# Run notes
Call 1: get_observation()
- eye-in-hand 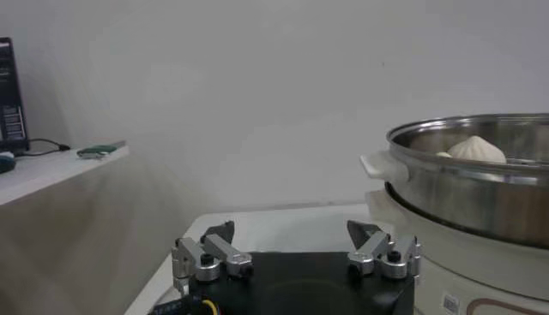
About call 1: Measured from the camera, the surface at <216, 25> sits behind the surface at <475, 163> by 0.368 meters.
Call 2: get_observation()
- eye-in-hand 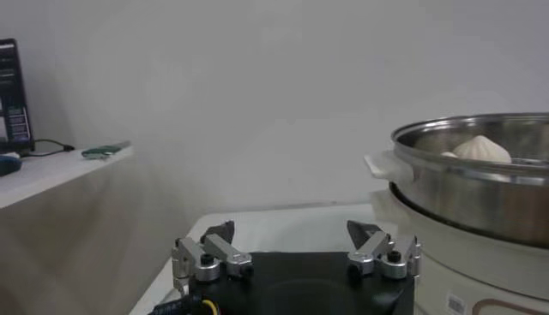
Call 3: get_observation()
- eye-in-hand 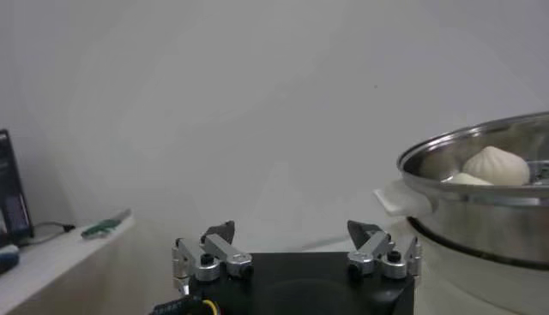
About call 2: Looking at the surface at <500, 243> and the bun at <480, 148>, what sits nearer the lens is the surface at <500, 243>.
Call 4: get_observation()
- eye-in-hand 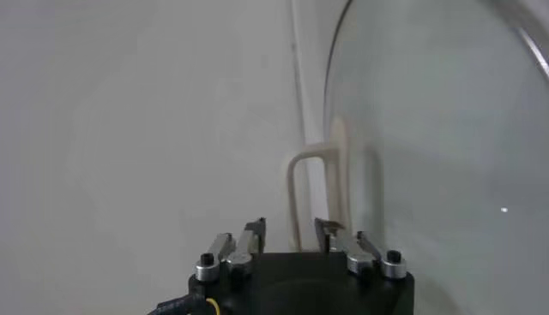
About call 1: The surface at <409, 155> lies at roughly 0.315 meters from the camera.
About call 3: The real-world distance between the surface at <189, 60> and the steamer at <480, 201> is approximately 0.591 meters.
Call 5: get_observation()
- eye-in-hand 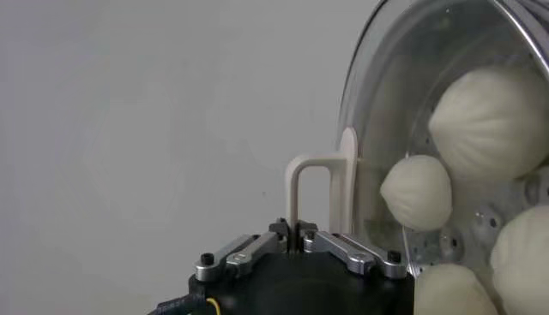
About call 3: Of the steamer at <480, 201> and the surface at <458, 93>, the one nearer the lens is the steamer at <480, 201>.
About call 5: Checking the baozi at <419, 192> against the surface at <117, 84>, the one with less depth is the baozi at <419, 192>.
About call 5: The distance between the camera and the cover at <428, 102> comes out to 0.287 meters.
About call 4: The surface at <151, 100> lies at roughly 0.506 meters from the camera.
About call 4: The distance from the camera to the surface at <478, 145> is 0.114 meters.
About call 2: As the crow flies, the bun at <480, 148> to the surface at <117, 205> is 0.825 meters.
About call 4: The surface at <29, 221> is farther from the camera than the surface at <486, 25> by 0.436 meters.
